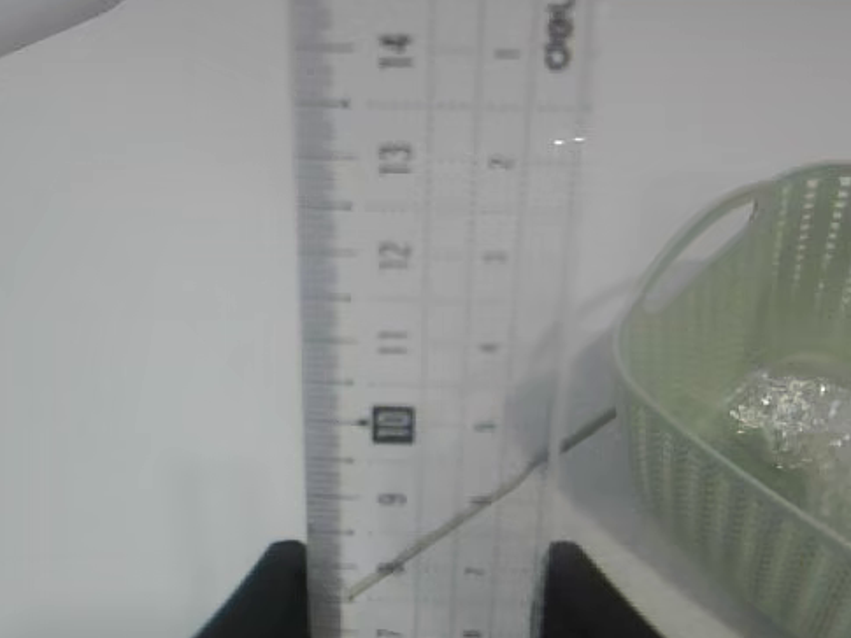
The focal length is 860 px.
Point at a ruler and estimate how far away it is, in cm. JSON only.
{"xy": [444, 93], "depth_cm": 9.1}
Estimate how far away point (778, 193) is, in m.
0.34
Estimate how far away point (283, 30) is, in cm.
65.4
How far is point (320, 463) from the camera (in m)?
0.11
